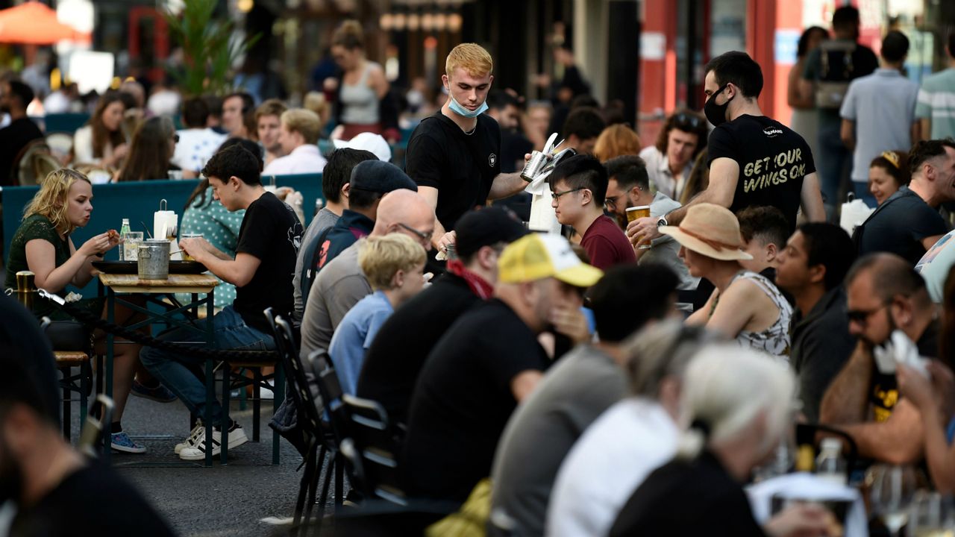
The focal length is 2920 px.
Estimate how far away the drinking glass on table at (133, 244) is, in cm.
1594.5
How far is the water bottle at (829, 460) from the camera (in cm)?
753.1
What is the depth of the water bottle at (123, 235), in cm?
1614.1
